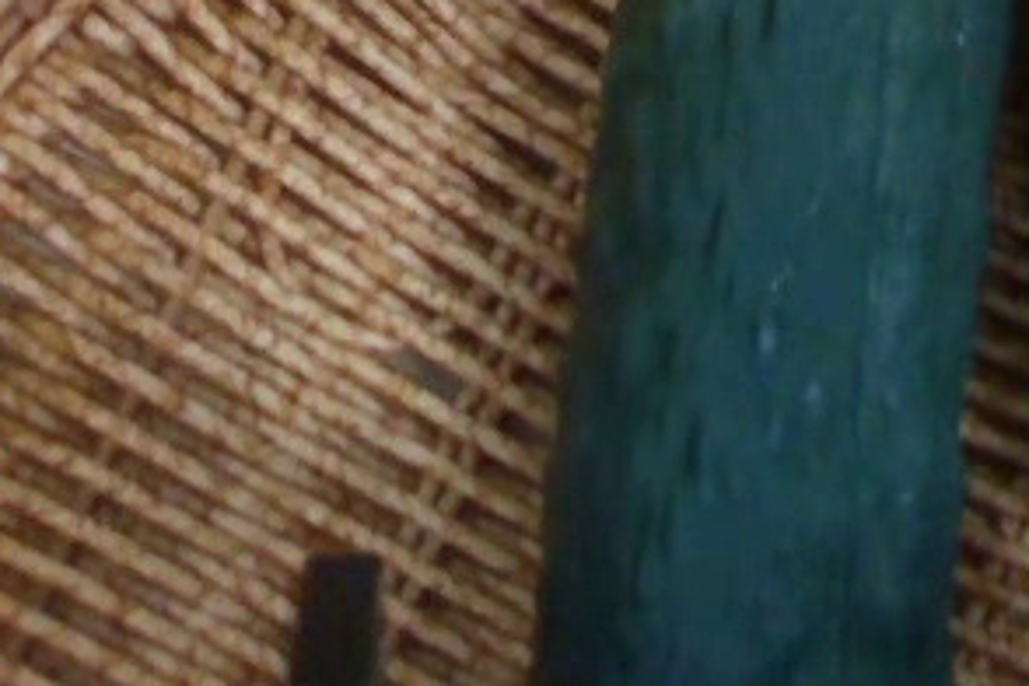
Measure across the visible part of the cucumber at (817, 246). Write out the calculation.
Physical span ~ 3.8 cm
Edges: (587, 227), (985, 261)
Apparent span = sqrt((985 - 587)**2 + (261 - 227)**2) = 399 px
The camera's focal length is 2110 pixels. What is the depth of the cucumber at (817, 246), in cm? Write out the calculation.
Depth = focal length * physical span / apparent span = 2110 * 3.8 / 399 = 20.1 cm
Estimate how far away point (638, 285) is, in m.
0.198
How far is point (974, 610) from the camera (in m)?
0.233
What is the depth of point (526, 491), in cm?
23.2
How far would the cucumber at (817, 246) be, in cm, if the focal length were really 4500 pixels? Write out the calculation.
Depth = focal length * physical span / apparent span = 4500 * 3.8 / 399 = 42.9 cm
